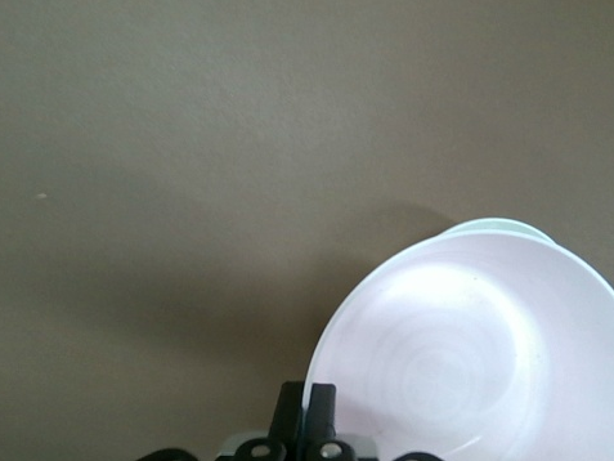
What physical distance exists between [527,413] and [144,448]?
218 mm

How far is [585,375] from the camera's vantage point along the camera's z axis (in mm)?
172

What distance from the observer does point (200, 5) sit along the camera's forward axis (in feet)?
0.928

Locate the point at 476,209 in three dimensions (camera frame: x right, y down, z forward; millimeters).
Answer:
(108, -14, 310)

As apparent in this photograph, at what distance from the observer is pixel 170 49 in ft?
0.931

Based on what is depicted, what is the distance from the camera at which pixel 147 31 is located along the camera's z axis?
282mm

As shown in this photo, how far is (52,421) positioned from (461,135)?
0.965 feet

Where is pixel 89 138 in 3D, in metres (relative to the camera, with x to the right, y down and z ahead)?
(-0.121, -0.052, 0.285)

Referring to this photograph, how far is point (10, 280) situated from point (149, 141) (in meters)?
0.109

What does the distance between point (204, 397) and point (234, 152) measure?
14.7 centimetres

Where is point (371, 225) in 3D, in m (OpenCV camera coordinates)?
(0.040, -0.003, 0.304)

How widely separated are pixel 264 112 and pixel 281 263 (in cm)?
8.9

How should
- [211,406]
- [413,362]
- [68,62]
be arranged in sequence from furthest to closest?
[211,406] → [68,62] → [413,362]

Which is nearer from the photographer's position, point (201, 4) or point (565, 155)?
point (201, 4)

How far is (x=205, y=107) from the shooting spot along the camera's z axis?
0.288m

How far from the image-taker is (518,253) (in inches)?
6.52

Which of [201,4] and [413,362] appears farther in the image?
[201,4]

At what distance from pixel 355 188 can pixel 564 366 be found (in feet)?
0.519

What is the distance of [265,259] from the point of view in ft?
0.987

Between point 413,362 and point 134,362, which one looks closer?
point 413,362

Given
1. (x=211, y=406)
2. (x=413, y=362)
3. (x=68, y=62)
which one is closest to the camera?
(x=413, y=362)

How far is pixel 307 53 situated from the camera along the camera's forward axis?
0.954 ft

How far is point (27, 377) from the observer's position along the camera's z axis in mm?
291
